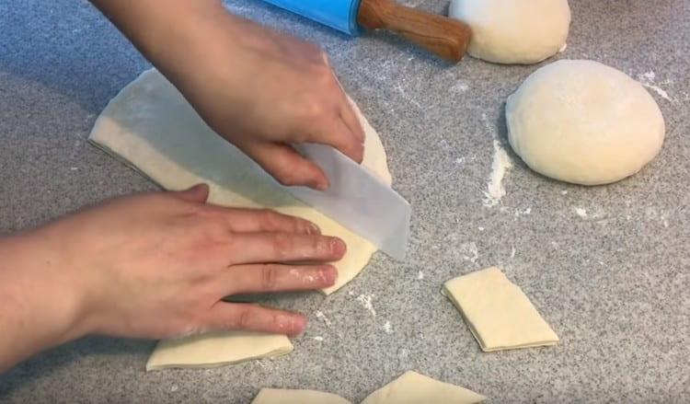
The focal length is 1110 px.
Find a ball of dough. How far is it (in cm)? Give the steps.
Pixel: (583, 122)
Opposite edges: (506, 111), (664, 133)
Apparent span = √((664 − 506)² + (133 − 111)²) = 160 px
True span ≈ 11.6 cm
Distance = focal length × true span ÷ apparent span = 1110 × 11.6 ÷ 160 = 80.5 cm
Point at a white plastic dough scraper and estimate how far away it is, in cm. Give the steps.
Pixel: (358, 201)
Opposite edges: (296, 147), (407, 242)
Apparent span = √((407 − 296)² + (242 − 147)²) = 146 px
True span ≈ 10.0 cm
Distance = focal length × true span ÷ apparent span = 1110 × 10.0 ÷ 146 = 76.0 cm
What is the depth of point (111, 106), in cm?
84.5
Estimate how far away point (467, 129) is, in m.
0.849
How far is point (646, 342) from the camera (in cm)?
74.8
